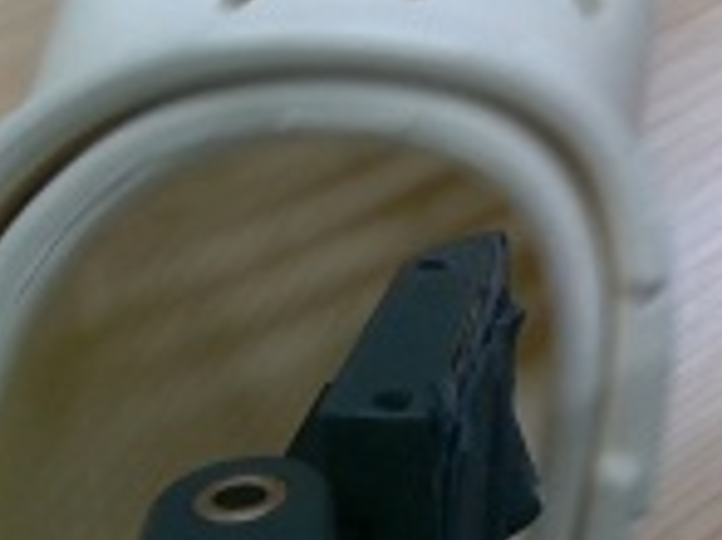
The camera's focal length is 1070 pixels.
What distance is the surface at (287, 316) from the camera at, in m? Roughly 0.209 meters.
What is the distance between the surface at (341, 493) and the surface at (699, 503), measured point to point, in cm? My estimate is 13.1 centimeters.
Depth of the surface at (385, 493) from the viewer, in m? Estimated at 0.076 meters.
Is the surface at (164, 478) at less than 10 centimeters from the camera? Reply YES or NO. NO
